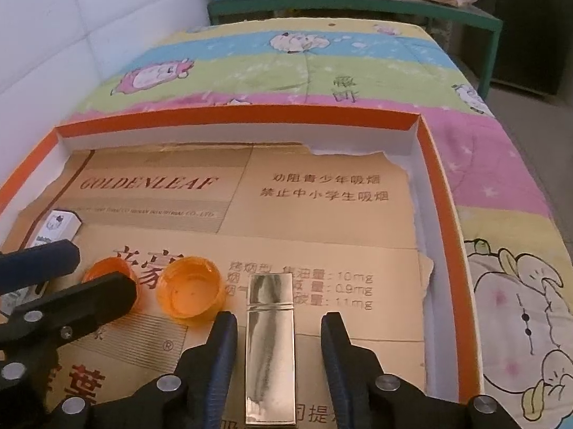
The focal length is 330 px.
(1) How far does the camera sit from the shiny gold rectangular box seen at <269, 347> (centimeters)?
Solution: Roughly 11.1 cm from the viewpoint.
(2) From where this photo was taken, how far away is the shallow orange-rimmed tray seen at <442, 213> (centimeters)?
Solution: Somewhere near 13.9 cm.
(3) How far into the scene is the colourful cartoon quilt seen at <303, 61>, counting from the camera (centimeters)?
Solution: It's about 33.7 cm away.
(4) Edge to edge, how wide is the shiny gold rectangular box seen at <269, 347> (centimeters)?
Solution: Looks like 1.7 cm.
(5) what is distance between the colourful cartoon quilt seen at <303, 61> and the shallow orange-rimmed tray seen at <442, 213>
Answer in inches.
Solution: Best guess: 11.1 in.
